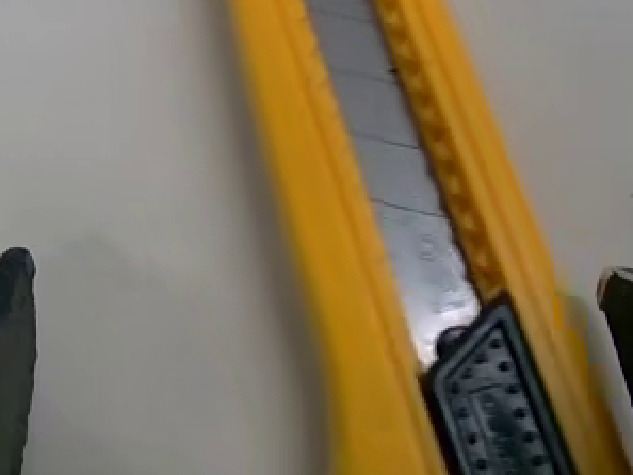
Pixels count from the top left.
**Question:** depth of point (423, 303)
A) 15 cm
B) 10 cm
C) 7 cm
**Answer:** B

**Question:** Distance of point (420, 52) from the lens?
A) 11 cm
B) 18 cm
C) 7 cm
**Answer:** A

**Question:** From the camera's point of view, which is nearer: point (158, 45) or point (465, 165)?
A) point (465, 165)
B) point (158, 45)
**Answer:** A

**Question:** What is the depth value of point (301, 58)?
A) 8 cm
B) 5 cm
C) 11 cm
D) 4 cm
**Answer:** C

**Question:** How far back from the lens is point (478, 182)?
A) 17 cm
B) 10 cm
**Answer:** B

**Question:** How far off is point (158, 45) from point (137, 160)?
A) 2 cm
B) 1 cm
**Answer:** A

**Question:** In three-dimensional space, how far apart are point (301, 58) and point (478, 182)? No need to be exact.
**Answer:** 3 cm

**Question:** In this picture, how far from the camera is point (137, 160)?
A) 13 cm
B) 20 cm
**Answer:** A

